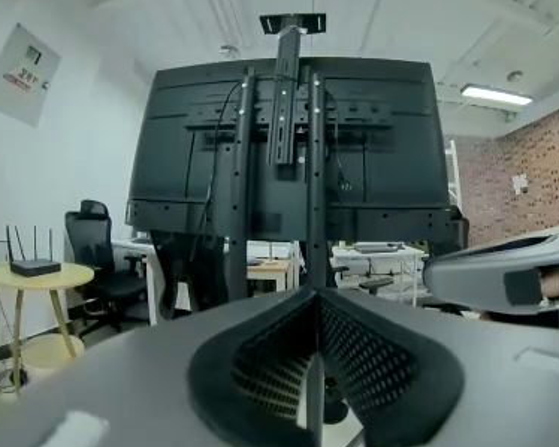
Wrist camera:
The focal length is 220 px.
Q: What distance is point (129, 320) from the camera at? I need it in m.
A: Maybe 1.94 m.
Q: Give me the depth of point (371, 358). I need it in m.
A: 0.07 m from the camera.
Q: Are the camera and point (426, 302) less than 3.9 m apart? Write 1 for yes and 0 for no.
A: 1
